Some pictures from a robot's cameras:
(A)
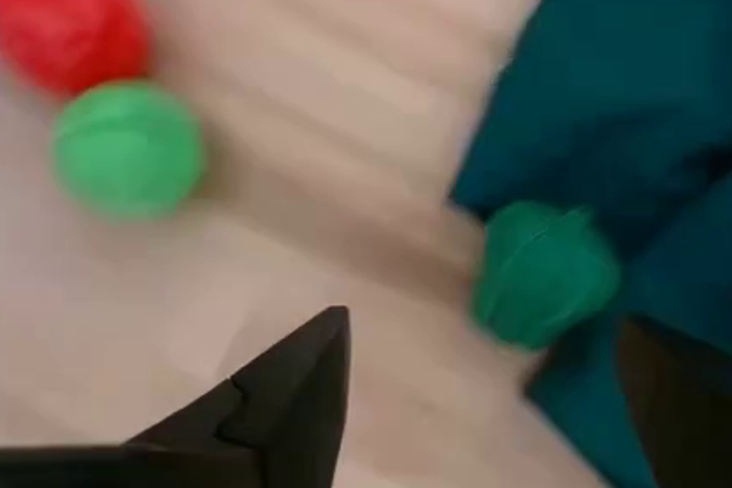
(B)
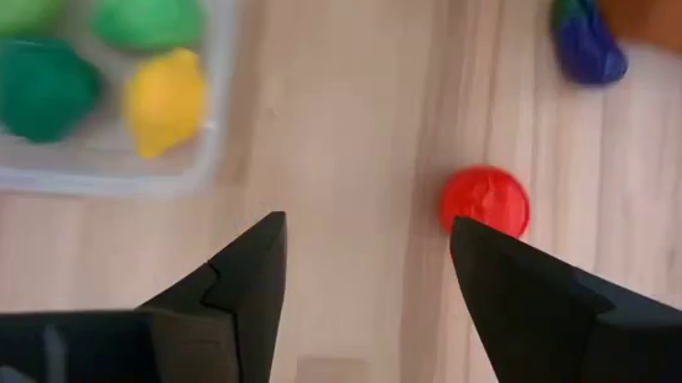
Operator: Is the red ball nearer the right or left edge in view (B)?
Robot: Right
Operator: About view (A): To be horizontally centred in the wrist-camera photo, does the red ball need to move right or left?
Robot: Right
